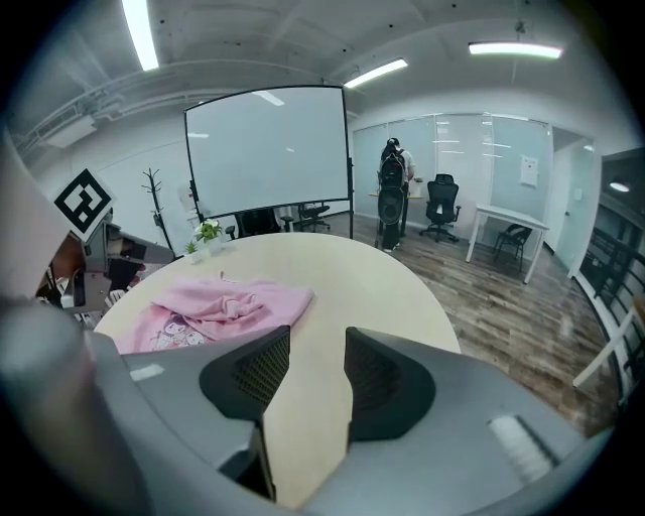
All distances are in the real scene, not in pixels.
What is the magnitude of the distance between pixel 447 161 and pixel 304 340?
3.577 metres

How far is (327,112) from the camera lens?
856 millimetres

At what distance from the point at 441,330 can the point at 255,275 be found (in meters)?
0.451

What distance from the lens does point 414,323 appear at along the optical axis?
0.229 meters

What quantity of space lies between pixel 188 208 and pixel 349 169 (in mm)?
2680

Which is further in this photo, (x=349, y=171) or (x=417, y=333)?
(x=349, y=171)

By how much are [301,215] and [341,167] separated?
77.52 inches

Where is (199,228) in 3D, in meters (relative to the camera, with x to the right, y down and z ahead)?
(-0.521, -0.111, 0.557)

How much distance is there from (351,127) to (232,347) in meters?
4.875

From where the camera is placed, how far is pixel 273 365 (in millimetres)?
82

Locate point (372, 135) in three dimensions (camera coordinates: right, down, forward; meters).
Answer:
(1.287, -2.874, 3.050)

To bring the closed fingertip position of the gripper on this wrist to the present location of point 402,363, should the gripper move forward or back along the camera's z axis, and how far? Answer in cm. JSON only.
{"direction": "back", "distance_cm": 5.5}

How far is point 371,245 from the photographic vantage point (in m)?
2.368

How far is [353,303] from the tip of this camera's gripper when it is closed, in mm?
206

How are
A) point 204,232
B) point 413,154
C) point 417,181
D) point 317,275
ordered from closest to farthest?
point 317,275, point 204,232, point 417,181, point 413,154

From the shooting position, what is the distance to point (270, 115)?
803 millimetres

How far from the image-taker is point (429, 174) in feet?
8.014

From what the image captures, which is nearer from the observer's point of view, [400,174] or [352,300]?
[352,300]

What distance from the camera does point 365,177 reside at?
3.662 m

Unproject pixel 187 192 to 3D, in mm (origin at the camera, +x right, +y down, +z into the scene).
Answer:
(-2245, -1040, 2025)

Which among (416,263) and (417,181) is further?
(417,181)

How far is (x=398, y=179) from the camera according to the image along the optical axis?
1.589 metres

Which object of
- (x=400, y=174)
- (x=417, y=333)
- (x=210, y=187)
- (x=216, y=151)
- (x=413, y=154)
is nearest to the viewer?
(x=417, y=333)

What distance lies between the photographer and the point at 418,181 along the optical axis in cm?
200.8

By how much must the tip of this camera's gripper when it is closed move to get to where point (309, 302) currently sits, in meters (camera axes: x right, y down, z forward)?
(-0.013, 0.048, 0.199)

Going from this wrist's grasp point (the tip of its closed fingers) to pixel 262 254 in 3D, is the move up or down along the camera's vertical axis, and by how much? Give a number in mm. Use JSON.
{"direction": "up", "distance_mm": 51}

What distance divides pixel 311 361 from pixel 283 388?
0.178 feet
